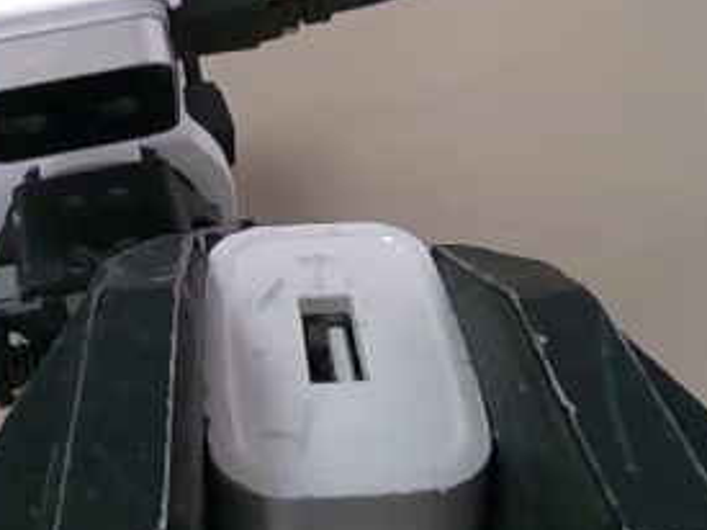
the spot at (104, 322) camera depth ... 3.0 in
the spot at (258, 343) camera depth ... 3.3 in
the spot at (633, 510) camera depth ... 2.5 in
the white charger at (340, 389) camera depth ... 3.2 in
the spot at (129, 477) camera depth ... 2.4 in
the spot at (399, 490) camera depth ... 2.9 in
